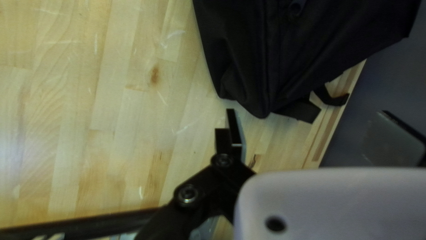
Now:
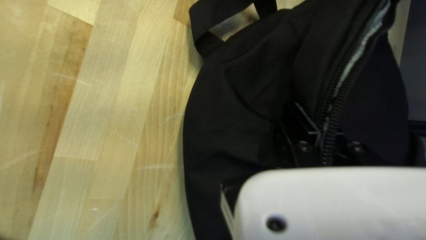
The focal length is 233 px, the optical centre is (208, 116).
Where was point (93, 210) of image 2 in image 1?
out of view
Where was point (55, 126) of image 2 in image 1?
out of view
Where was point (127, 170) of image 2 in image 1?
out of view
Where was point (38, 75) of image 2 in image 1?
out of view
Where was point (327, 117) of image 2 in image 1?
moved
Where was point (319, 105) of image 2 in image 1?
moved
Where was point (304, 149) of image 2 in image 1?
on the gripper
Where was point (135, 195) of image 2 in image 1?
out of view
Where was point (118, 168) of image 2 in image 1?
out of view
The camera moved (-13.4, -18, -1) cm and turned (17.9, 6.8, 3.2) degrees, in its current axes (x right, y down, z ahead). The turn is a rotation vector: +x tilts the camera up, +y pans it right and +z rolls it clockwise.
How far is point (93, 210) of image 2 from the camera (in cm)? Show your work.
In image 1: out of view, so can't triangulate
Estimated depth ≈ 17.7 cm
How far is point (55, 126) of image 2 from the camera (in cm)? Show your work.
In image 1: out of view, so can't triangulate
Estimated depth ≈ 15.8 cm
